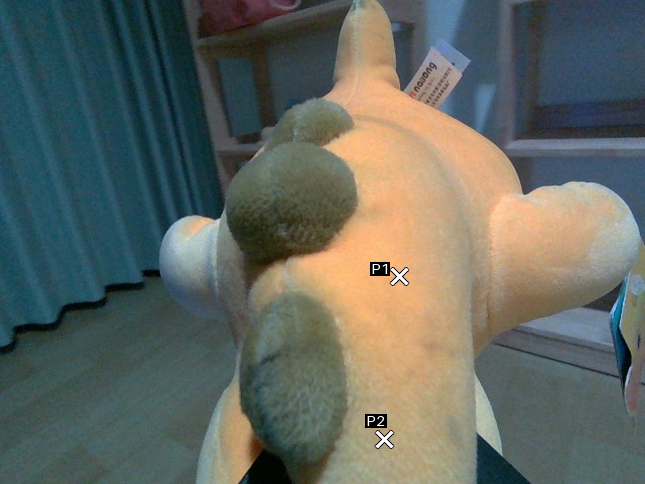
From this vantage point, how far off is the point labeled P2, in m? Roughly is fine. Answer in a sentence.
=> The camera's distance to the point labeled P2 comes out to 0.06 m.
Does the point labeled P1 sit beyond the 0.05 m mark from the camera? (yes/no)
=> yes
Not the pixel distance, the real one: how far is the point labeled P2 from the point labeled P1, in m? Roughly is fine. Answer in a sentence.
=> Taking depth into account, the point labeled P2 and the point labeled P1 are 0.03 m apart.
